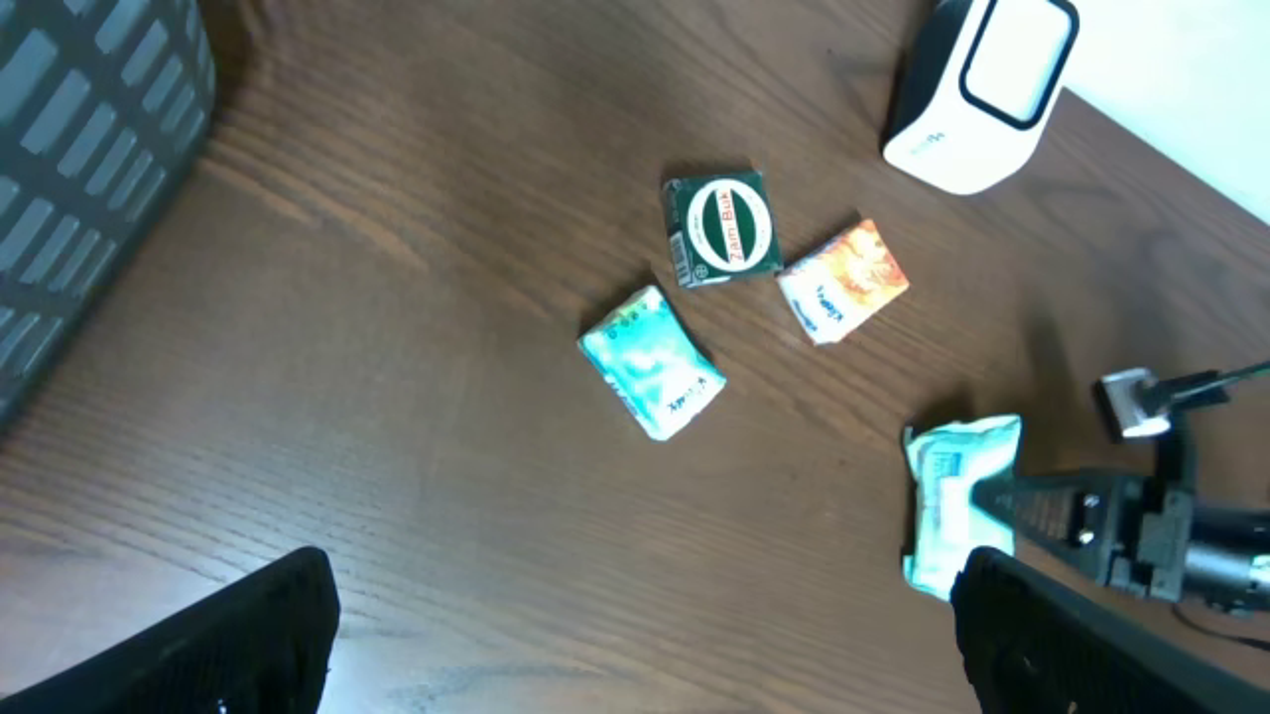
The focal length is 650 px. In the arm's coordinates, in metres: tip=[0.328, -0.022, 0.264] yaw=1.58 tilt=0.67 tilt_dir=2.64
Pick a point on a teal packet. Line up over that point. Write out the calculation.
Teal packet: at (645, 357)
Going straight down, the gripper lands at: (455, 473)
Offset right in the picture ≈ 0.097 m
Offset up in the picture ≈ 0.064 m
Picture right, in the arm's axes = (cos(yaw), sin(yaw)) = (cos(1.58), sin(1.58)) = (-0.009, 1.000)
Picture up, in the arm's axes = (-sin(yaw), cos(yaw)) = (-1.000, -0.009)
Move = offset right × picture right + offset up × picture up = 0.097 × (-0.009, 1.000) + 0.064 × (-1.000, -0.009) = (-0.065, 0.096) m
Goal = tip + move = (0.328, -0.022) + (-0.065, 0.096) = (0.263, 0.074) m
Length of the move = √((-0.065)² + 0.096²) = 0.116 m
Lined up before moving (within 0.02 m)? 0.116 ≥ 0.02, so no
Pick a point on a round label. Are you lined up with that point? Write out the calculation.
Round label: at (729, 217)
Going straight down, the gripper lands at: (455, 473)
Offset right in the picture ≈ 0.151 m
Offset up in the picture ≈ 0.154 m
Picture right, in the arm's axes = (cos(yaw), sin(yaw)) = (cos(1.58), sin(1.58)) = (-0.009, 1.000)
Picture up, in the arm's axes = (-sin(yaw), cos(yaw)) = (-1.000, -0.009)
Move = offset right × picture right + offset up × picture up = 0.151 × (-0.009, 1.000) + 0.154 × (-1.000, -0.009) = (-0.155, 0.150) m
Goal = tip + move = (0.328, -0.022) + (-0.155, 0.150) = (0.173, 0.128) m
Length of the move = √((-0.155)² + 0.150²) = 0.216 m
Lined up (within 0.02 m)? 0.216 ≥ 0.02, so no
